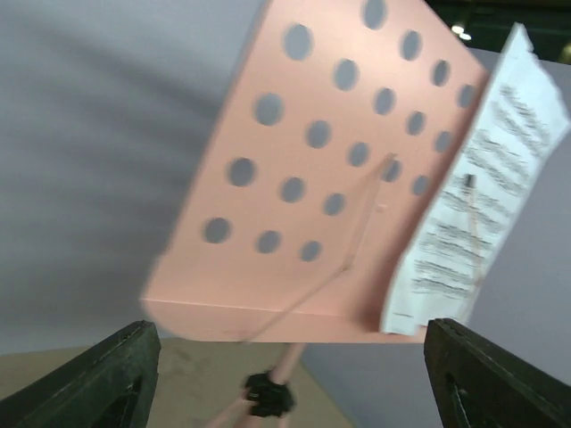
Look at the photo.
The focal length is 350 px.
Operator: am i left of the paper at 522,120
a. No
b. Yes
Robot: b
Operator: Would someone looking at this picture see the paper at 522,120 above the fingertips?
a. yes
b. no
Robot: a
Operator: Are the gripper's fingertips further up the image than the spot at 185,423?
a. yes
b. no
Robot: a
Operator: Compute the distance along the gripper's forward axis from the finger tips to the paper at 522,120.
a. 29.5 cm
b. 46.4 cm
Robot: a
